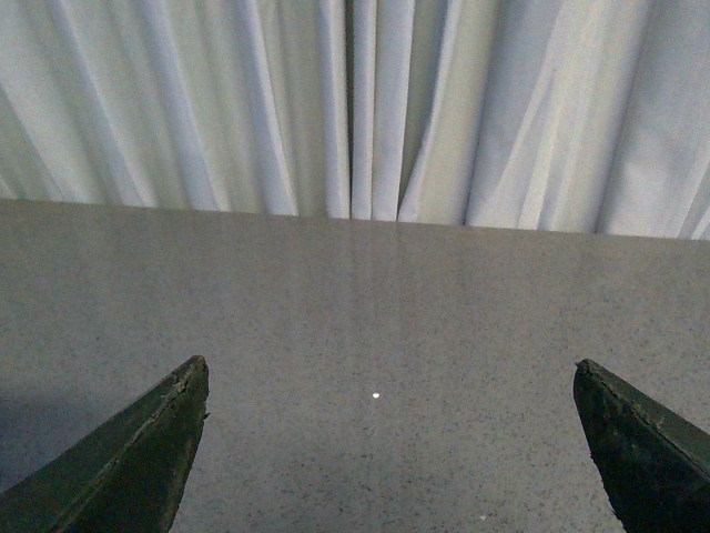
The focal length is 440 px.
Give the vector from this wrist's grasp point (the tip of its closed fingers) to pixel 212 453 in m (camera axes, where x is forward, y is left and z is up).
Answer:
(0.249, 0.122, -0.122)

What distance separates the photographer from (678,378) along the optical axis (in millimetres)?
399

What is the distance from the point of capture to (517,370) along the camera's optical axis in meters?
0.41

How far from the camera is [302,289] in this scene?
54.3cm

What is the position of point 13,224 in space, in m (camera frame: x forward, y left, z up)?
(0.715, 0.558, 0.076)

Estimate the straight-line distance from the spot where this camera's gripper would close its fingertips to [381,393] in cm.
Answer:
31.0

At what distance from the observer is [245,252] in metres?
0.62

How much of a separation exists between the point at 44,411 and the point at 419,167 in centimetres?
50.9

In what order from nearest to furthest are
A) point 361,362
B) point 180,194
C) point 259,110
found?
point 361,362, point 259,110, point 180,194

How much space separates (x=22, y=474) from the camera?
0.34 metres

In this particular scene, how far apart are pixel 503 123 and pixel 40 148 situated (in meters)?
0.73

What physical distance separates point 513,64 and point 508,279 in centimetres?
25.2

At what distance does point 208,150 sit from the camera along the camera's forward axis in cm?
68.7

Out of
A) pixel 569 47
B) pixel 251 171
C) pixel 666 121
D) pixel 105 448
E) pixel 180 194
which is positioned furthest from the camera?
pixel 180 194

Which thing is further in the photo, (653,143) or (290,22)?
(290,22)

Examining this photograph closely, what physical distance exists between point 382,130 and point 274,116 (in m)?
0.15

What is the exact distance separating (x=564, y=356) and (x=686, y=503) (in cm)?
39.1

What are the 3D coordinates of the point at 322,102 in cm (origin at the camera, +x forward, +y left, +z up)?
(60.3, 4.5, 23.1)

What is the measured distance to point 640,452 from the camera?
0.256ft

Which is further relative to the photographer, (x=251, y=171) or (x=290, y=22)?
(x=251, y=171)

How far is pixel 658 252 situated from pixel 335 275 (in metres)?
0.43

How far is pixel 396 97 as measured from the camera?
1.839 ft

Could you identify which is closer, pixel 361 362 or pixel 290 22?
pixel 361 362

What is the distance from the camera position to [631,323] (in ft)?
1.53

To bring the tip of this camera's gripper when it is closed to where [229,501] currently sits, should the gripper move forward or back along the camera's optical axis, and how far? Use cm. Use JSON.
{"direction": "forward", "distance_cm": 21.6}

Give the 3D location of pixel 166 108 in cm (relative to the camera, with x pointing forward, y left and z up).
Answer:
(66.5, 28.5, 24.7)

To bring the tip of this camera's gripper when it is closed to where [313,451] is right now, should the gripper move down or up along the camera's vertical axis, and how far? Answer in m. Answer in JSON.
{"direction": "down", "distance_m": 0.120}
